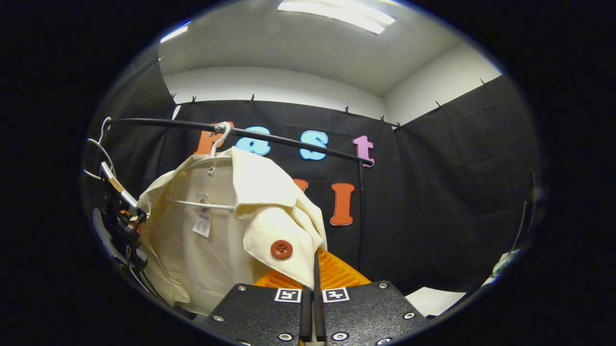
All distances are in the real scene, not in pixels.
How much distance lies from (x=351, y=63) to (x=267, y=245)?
2.196 meters

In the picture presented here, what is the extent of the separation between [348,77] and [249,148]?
178.9 centimetres

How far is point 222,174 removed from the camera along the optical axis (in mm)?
273

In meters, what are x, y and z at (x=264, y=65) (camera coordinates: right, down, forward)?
(-0.586, -1.658, 1.456)

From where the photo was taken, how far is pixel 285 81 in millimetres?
1545

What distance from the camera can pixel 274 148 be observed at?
101.3cm

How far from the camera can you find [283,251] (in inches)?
3.98

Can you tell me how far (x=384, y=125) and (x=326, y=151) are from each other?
3.826ft

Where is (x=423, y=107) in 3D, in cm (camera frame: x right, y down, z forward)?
(130.9, -89.3, 122.6)

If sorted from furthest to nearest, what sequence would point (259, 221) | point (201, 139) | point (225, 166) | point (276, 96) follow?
point (276, 96) > point (201, 139) > point (225, 166) > point (259, 221)

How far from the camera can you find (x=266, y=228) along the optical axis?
0.380 ft

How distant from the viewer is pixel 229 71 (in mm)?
1304

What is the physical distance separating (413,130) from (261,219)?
5.025 feet

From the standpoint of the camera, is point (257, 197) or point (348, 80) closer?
point (257, 197)

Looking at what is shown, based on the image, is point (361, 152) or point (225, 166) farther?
point (361, 152)

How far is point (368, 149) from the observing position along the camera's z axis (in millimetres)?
1154

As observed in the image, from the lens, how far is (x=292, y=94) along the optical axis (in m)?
1.539

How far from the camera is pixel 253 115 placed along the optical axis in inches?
39.79

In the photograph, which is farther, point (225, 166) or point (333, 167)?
point (333, 167)

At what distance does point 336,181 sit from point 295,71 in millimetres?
1776

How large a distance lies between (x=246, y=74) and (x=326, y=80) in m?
1.076

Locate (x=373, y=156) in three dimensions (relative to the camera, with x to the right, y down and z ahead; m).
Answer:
(0.521, -0.181, 1.158)

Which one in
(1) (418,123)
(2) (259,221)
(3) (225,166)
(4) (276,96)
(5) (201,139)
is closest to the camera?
(2) (259,221)
